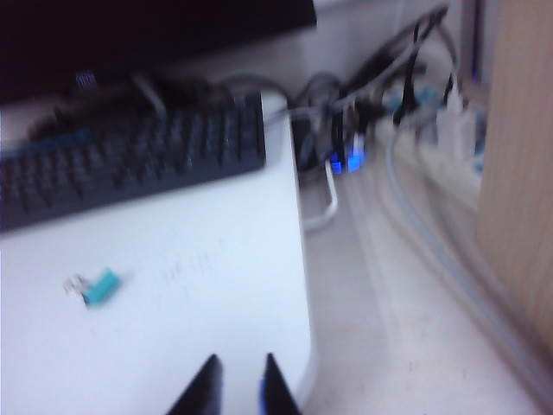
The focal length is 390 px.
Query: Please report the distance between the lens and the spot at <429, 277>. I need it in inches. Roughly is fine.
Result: 13 inches
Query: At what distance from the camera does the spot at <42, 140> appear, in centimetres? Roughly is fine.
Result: 52 centimetres
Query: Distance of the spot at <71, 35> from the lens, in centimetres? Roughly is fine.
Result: 43 centimetres
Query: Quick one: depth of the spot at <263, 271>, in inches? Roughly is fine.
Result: 11 inches
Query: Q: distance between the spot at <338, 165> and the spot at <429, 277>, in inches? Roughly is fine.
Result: 8 inches
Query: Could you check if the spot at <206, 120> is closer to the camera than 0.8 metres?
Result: Yes
